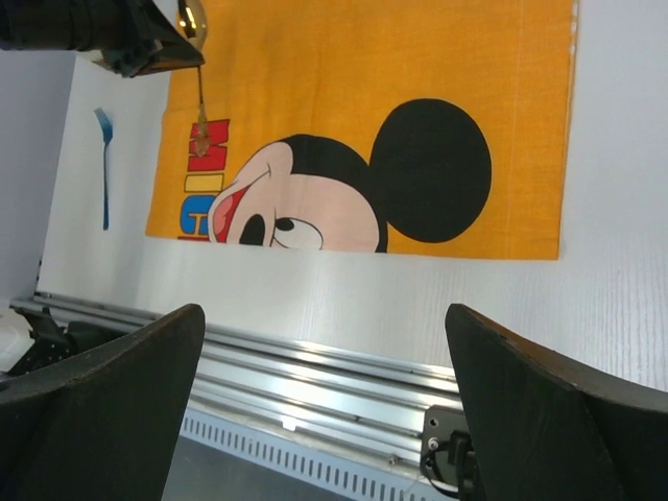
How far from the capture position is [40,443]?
0.214 feet

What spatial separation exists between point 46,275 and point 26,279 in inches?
3.53

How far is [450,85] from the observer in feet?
1.461

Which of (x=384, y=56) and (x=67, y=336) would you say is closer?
(x=384, y=56)

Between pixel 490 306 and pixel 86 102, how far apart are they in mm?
783

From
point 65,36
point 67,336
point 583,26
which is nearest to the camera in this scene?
point 65,36

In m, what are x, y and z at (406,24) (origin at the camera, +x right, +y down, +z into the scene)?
(0.085, -0.270, 0.477)

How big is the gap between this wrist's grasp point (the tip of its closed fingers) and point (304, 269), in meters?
0.356

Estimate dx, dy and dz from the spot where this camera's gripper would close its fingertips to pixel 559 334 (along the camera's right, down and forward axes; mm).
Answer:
(213, 54, 226)

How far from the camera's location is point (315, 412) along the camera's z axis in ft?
1.559

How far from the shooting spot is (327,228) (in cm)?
49.5

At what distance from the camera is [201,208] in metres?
0.591

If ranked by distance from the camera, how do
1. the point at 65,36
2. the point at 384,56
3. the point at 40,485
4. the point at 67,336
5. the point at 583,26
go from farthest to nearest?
the point at 67,336, the point at 384,56, the point at 583,26, the point at 65,36, the point at 40,485

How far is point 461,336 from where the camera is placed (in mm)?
132

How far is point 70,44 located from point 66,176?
46.5 cm

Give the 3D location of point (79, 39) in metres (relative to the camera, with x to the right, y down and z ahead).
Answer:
(-0.235, -0.199, 0.374)

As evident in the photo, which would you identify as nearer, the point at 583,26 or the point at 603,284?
the point at 603,284

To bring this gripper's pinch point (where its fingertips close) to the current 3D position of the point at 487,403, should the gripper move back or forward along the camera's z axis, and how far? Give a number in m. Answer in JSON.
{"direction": "back", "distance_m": 0.038}

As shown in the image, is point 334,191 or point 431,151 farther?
point 334,191

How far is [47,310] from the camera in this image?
72.7 centimetres

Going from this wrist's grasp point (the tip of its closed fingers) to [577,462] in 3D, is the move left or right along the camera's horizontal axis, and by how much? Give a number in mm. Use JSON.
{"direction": "right", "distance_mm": 47}

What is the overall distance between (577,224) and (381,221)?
0.637 feet

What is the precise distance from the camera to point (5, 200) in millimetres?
763

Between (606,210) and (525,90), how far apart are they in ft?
0.470

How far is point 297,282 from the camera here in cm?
50.6

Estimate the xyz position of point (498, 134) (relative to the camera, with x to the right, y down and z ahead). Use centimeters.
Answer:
(16.9, -12.3, 41.7)

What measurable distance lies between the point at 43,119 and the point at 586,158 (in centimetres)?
93.5
